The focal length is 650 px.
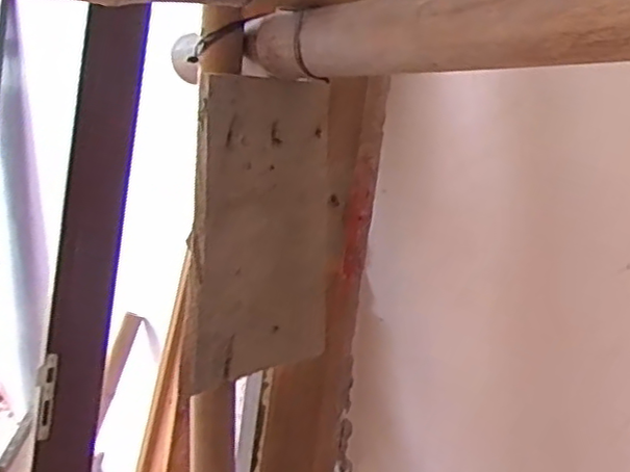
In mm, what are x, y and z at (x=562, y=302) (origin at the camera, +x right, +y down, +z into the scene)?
(317, 85, 824)

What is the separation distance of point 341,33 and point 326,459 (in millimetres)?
529

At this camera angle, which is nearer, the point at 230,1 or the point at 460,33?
the point at 460,33

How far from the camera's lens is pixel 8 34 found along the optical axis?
2.020 meters

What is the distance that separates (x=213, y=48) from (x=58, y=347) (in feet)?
3.226

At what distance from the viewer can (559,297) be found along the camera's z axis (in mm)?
828

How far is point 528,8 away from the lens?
38.9 cm

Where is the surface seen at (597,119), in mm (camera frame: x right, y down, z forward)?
(318, -132, 724)

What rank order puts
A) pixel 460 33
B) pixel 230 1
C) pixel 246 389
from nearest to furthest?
1. pixel 460 33
2. pixel 230 1
3. pixel 246 389

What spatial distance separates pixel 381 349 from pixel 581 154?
0.501 metres

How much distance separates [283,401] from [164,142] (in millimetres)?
1019

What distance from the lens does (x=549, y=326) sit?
85.5 centimetres

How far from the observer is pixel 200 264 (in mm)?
602

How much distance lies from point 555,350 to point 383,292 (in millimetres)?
305

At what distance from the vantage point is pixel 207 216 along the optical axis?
1.985ft

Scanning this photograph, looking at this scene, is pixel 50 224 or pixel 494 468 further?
pixel 50 224

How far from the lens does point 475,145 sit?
84.3 cm

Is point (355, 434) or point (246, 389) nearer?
point (246, 389)

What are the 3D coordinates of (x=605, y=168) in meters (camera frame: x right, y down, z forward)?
(0.330, -0.076, 0.729)

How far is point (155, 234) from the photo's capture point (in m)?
1.726

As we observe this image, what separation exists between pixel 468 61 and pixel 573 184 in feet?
1.257

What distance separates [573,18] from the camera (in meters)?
0.368

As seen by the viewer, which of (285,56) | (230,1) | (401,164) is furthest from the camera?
(401,164)
